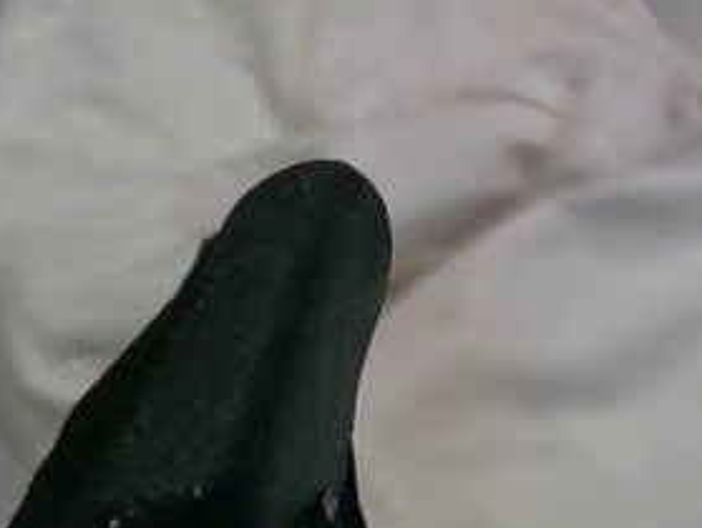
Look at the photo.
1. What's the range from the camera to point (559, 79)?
approximately 0.316 metres
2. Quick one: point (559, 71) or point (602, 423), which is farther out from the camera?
point (559, 71)
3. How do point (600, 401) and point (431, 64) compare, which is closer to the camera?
point (600, 401)
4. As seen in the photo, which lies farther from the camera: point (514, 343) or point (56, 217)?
point (56, 217)
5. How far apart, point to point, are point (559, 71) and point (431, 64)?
approximately 0.047 metres
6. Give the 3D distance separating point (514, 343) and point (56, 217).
approximately 0.181 metres
